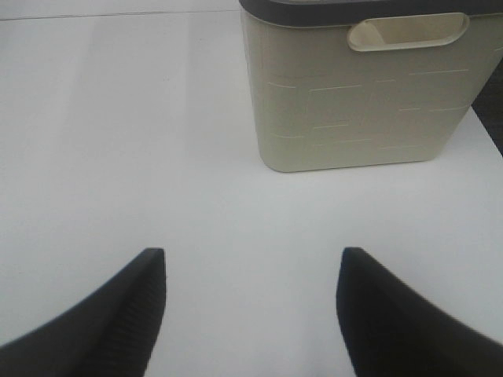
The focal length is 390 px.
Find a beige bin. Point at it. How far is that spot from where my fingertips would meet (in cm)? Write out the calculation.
Where the fingertips would meet: pixel (252, 277), depth ≈ 12.0 cm
Beige bin: pixel (353, 102), depth ≈ 37.4 cm
Ahead = object depth − fingertip depth = 37.4 − 12.0 = 25.4 cm
Right of the fingertips ≈ 9.6 cm
Down from the fingertips ≈ -10.0 cm
Straight-line distance = √(ahead² + right² + down²) = √(25.4² + 9.6² + (-10.0)²) = 28.9 cm
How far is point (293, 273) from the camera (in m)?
0.389
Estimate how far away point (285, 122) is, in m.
0.391
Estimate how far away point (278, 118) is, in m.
0.386
